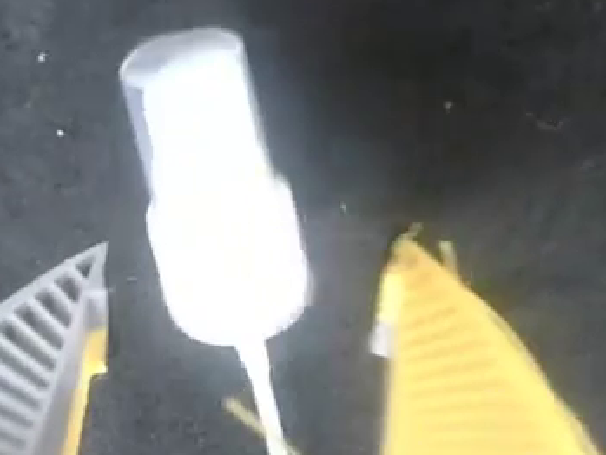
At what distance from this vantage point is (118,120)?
119 millimetres

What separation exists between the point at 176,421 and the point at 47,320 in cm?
5.8

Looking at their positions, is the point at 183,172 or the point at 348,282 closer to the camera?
the point at 183,172

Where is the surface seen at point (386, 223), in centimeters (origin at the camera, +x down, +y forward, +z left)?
(-0.1, 14.0, -1.4)

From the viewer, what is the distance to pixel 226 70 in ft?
0.360

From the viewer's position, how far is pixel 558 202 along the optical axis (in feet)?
0.470

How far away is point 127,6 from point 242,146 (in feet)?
0.086

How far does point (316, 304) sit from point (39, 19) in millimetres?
72

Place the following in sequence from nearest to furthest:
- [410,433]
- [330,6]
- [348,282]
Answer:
[410,433], [330,6], [348,282]

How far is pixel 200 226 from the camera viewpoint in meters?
0.114

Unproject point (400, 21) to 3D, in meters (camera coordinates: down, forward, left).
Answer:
(-0.031, 0.118, -0.014)

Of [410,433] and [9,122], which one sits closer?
[410,433]

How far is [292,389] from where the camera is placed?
160 mm

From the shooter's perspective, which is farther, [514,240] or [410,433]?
[514,240]

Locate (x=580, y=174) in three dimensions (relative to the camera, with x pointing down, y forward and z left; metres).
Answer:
(-0.009, 0.141, -0.046)

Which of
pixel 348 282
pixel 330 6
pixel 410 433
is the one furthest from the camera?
pixel 348 282

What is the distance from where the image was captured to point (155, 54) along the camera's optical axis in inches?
4.32

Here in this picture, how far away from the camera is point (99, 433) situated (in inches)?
6.23

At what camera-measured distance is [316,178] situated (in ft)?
0.432

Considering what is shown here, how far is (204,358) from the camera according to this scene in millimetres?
151

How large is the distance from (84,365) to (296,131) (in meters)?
0.048

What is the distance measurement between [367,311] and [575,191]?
0.137 feet
